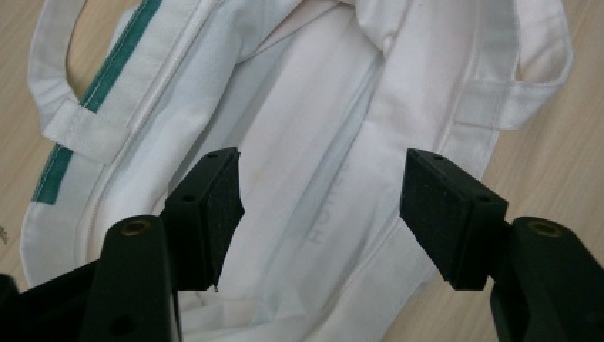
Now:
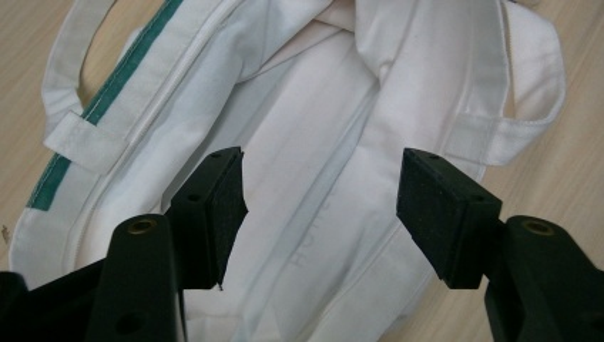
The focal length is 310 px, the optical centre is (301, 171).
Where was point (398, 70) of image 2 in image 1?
[402, 41]
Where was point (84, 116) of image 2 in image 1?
[83, 103]
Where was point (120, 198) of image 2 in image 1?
[127, 188]
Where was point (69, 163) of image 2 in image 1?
[71, 153]
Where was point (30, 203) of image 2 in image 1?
[35, 197]
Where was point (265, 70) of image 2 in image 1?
[263, 49]
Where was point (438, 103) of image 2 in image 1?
[444, 72]
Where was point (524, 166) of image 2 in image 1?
[528, 131]
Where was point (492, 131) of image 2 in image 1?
[504, 96]
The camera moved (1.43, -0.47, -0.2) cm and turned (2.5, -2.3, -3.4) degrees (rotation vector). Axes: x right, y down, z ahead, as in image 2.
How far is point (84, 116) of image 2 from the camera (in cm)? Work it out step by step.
In image 1: (83, 103)
Lens distortion: small
With the camera's turn undone = (83, 103) rotated by (-2.5, 2.3, 3.4) degrees = (107, 107)
Parallax in x = 107 − 84 = 23 px
Pixels from centre = 107 − 301 = -194 px
Depth = (focal length × move right − pixels from centre × move ahead) / parallax = (310 × 1.43 − (-194) × (-0.2)) / 23 = (443.3 − 38.8) / 23 = 404.5 / 23 = 17.6 cm
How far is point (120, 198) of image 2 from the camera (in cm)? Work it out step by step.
In image 1: (127, 188)
Lens distortion: small
With the camera's turn undone = (127, 188) rotated by (-2.5, 2.3, 3.4) degrees = (142, 191)
Parallax in x = 142 − 120 = 22 px
Pixels from centre = 142 − 301 = -159 px
Depth = (focal length × move right − pixels from centre × move ahead) / parallax = (310 × 1.43 − (-159) × (-0.2)) / 22 = (443.3 − 31.8) / 22 = 411.5 / 22 = 18.7 cm
